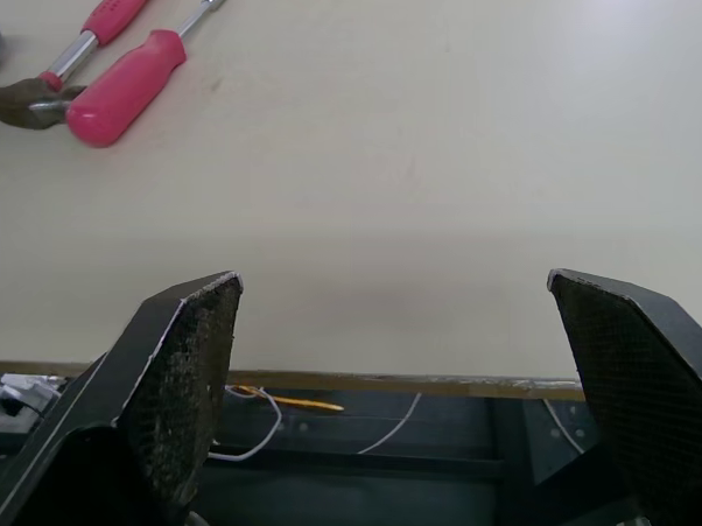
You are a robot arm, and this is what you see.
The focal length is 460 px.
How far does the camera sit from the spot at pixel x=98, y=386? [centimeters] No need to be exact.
6 centimeters
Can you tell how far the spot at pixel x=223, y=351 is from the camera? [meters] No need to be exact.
0.09 meters
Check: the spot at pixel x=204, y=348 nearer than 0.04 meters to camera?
no
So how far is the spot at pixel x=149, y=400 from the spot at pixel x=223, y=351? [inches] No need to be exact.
1 inch
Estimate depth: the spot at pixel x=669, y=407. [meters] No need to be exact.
0.06 meters
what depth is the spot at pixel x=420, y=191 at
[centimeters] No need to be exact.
19 centimeters
